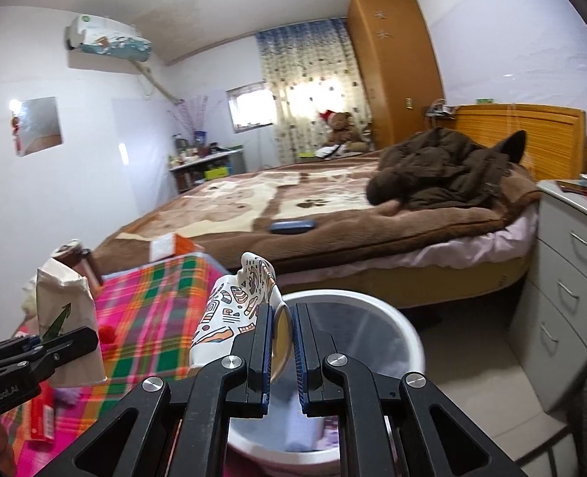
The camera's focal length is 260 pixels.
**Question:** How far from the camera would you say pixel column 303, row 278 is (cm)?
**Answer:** 63.6

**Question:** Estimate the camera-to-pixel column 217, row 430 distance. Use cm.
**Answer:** 4.9

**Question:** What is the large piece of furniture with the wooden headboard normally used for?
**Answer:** Sleeping or resting

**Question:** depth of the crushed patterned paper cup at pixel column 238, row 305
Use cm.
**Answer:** 14.6

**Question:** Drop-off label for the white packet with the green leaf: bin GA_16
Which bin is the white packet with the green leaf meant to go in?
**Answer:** It should go in bin GA_16.

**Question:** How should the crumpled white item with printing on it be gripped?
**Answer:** Gently, so it isn't crushed further

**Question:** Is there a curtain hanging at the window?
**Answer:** Yes, there is.

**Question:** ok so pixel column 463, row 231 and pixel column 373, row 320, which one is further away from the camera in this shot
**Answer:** pixel column 463, row 231

